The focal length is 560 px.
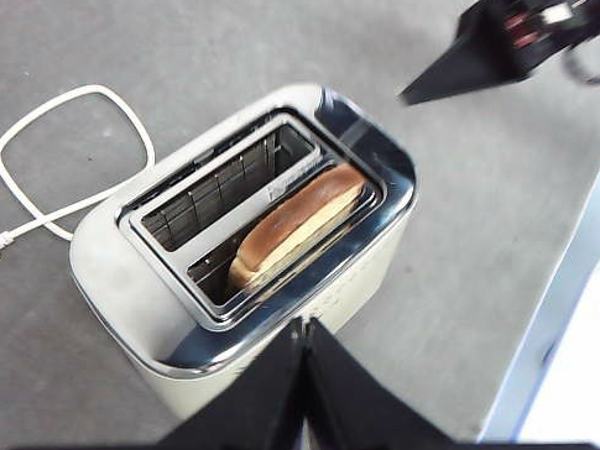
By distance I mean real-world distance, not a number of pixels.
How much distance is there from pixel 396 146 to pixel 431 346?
0.218 metres

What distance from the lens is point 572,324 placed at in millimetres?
570

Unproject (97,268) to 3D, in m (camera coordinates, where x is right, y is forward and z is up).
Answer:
(-0.134, 0.374, -0.029)

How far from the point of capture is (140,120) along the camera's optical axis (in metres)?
0.670

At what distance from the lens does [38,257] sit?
577 millimetres

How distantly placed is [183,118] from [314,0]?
0.272 meters

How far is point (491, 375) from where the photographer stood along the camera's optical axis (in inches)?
21.13

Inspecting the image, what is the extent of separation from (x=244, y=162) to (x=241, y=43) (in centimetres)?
34.7

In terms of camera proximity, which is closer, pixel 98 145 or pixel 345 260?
pixel 345 260

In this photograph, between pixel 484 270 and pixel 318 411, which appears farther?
pixel 484 270

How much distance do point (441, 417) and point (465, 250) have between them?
181 millimetres

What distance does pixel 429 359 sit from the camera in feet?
1.779

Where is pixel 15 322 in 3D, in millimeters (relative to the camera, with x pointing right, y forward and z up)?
(-272, 542, -93)

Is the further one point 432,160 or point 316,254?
point 432,160

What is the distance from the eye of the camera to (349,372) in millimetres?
101

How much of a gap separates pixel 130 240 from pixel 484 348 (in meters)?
0.356

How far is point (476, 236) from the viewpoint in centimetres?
61.4

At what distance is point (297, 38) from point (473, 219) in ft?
1.107

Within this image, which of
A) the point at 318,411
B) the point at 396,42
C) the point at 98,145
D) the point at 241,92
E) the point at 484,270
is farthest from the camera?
the point at 396,42

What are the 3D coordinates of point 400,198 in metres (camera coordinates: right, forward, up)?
(0.074, 0.413, 0.020)

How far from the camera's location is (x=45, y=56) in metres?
0.717

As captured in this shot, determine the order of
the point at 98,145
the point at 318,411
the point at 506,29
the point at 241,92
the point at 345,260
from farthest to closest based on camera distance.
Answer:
the point at 241,92, the point at 98,145, the point at 345,260, the point at 506,29, the point at 318,411

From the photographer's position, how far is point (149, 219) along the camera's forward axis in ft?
1.327
